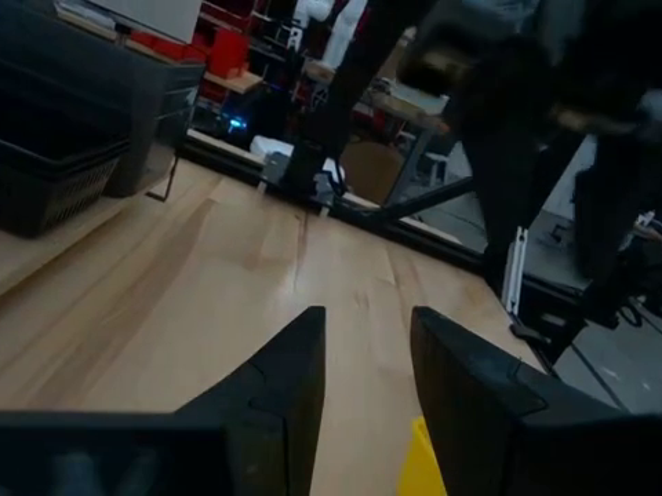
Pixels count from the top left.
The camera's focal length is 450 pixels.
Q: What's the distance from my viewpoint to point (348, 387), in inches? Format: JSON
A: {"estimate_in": 14.6}
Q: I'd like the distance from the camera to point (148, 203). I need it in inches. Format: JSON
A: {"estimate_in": 20.3}
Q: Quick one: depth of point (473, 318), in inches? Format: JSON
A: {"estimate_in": 23.9}
